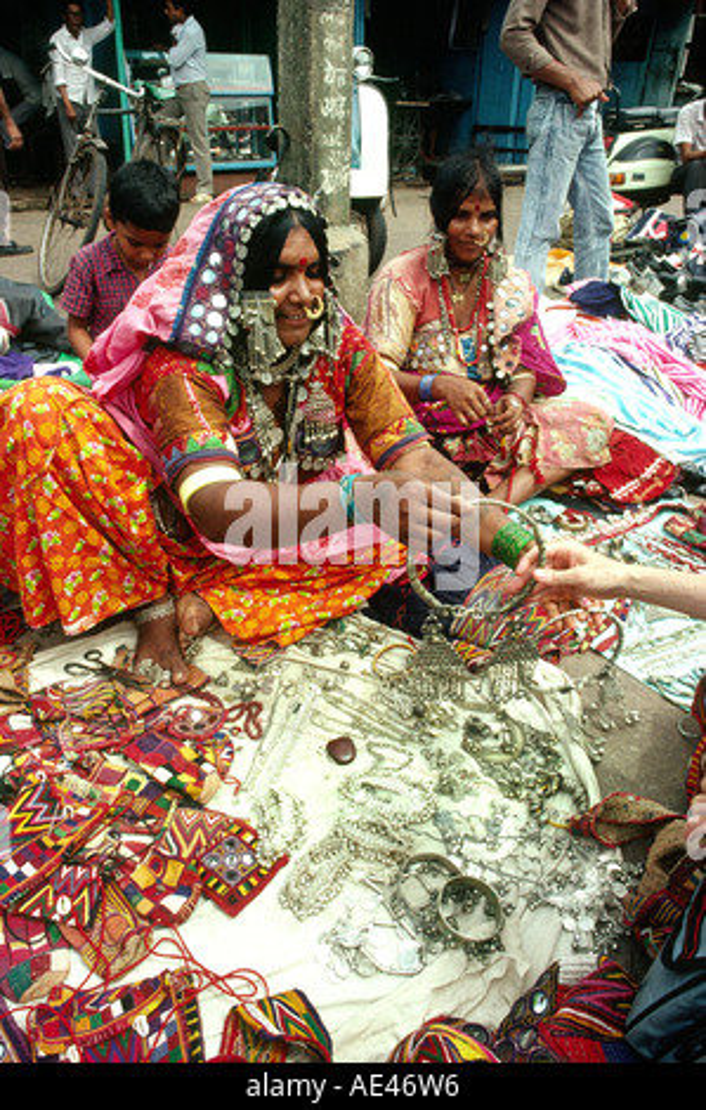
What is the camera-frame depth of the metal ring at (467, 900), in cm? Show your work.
Opposite edges: (470, 875), (470, 948)
True size parallel to the image plane ≈ 16.3 cm
Apparent size = 948 − 875 = 73 px
Focal length ≈ 790 px
Depth = focal length × true size ÷ apparent size = 790 × 16.3 ÷ 73 = 176.4 cm
